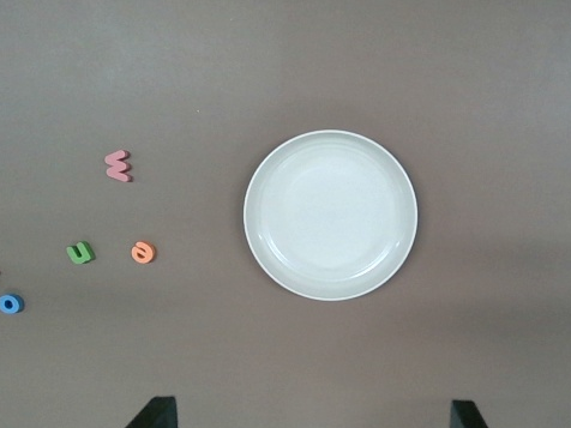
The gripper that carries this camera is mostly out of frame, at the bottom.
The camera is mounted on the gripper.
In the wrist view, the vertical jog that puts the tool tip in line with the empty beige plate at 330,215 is five centimetres up.
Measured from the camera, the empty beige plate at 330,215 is fifty-five centimetres away.
